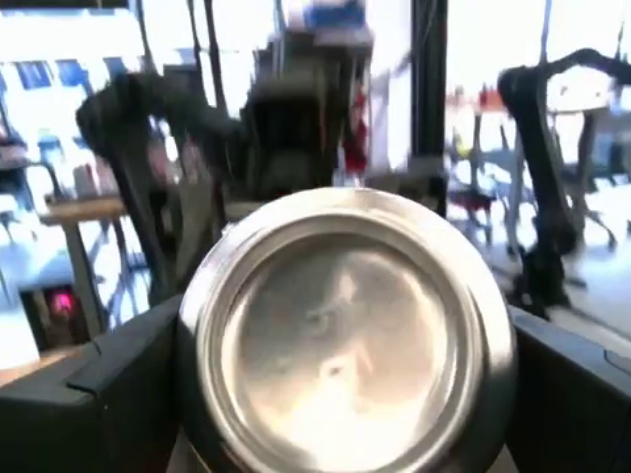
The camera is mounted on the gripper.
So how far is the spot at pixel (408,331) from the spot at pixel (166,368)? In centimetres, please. The spot at pixel (408,331) and the spot at pixel (166,368) sit about 4.7 centimeters from each other.
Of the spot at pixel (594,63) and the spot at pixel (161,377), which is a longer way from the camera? In terms of distance to the camera, between the spot at pixel (594,63) and the spot at pixel (161,377) the larger belongs to the spot at pixel (594,63).
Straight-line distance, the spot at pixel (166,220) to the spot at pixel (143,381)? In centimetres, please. The straight-line distance between the spot at pixel (166,220) and the spot at pixel (143,381) is 19.3 centimeters.
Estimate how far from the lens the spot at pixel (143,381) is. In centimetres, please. Seen from the camera, the spot at pixel (143,381) lies at a depth of 7.0 centimeters.
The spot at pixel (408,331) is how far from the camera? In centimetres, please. The z-distance from the camera to the spot at pixel (408,331) is 8.4 centimeters.
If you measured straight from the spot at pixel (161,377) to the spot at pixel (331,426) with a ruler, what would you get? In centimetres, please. A string stretched from the spot at pixel (161,377) to the spot at pixel (331,426) would measure 3.3 centimeters.
